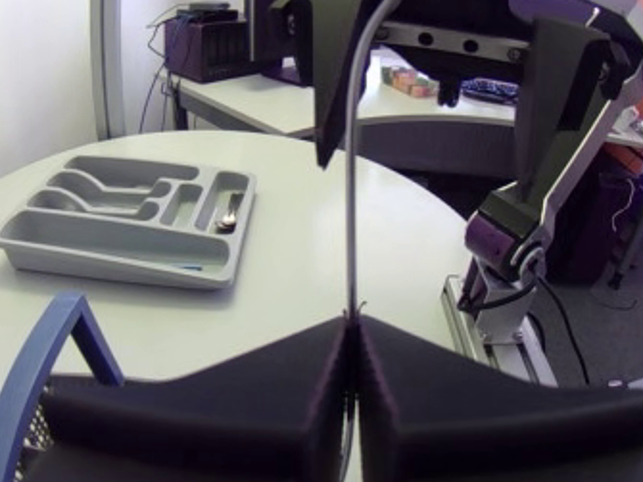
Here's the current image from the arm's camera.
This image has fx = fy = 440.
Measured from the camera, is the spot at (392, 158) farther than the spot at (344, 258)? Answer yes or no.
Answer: Yes.
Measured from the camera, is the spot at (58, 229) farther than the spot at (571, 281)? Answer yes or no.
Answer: No.
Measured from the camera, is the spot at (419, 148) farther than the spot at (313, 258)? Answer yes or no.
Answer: Yes.
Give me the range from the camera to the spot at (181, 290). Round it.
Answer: 53 centimeters.
